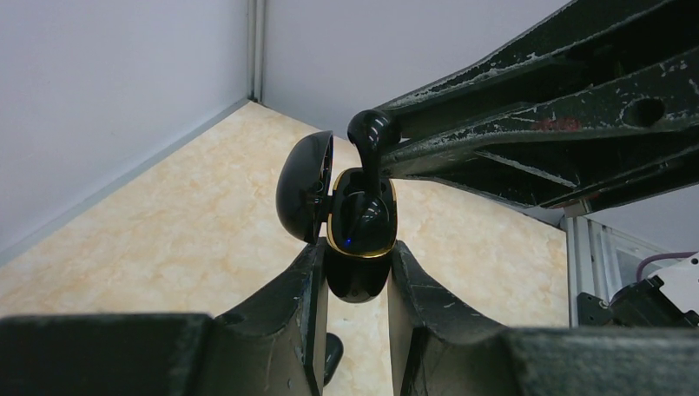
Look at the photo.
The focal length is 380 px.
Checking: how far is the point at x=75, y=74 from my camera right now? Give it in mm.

489 mm

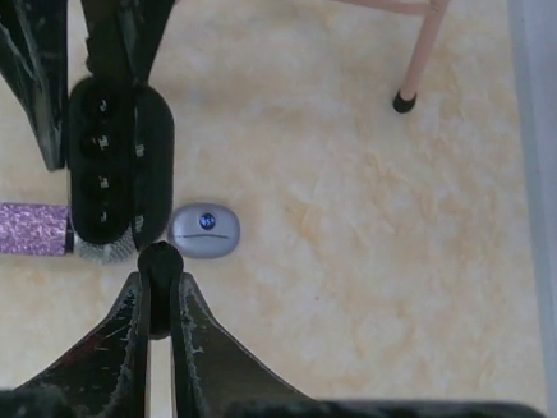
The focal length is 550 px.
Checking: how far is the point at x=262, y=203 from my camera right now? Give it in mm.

510 mm

